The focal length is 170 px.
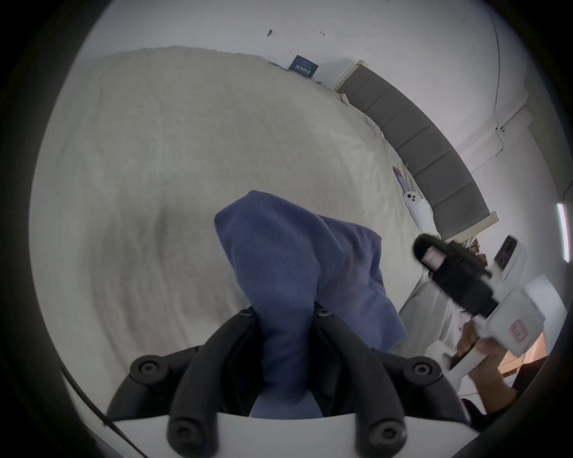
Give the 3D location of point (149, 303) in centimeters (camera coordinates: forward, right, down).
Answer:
(9.7, -11.0, 6.0)

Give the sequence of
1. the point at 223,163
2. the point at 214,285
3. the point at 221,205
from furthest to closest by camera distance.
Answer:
1. the point at 223,163
2. the point at 221,205
3. the point at 214,285

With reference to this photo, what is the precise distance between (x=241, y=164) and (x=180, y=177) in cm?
8.0

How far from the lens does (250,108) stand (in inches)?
10.52

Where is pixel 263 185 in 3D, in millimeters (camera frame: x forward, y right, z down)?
(208, -30, -55)

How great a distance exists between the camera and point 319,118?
0.405 m

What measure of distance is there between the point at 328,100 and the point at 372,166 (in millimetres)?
390

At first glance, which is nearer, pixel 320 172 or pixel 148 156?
pixel 148 156

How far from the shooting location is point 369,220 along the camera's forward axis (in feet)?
1.021

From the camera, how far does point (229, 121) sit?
0.222 meters

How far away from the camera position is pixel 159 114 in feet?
0.524

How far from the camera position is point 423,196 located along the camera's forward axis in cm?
58.1

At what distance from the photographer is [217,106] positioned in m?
0.224

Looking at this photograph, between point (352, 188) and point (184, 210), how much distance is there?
303 millimetres

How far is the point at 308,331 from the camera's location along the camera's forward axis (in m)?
0.087

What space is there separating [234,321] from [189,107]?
0.975 feet

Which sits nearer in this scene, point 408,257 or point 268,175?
point 268,175

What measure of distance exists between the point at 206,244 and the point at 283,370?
0.392ft

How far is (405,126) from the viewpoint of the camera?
1.941ft

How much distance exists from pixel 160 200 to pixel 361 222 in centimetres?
30.6

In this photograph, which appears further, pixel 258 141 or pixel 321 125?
pixel 321 125

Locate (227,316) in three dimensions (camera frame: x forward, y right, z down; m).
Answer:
(0.129, -0.052, 0.076)

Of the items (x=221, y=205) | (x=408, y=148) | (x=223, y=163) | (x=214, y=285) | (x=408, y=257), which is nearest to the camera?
(x=214, y=285)
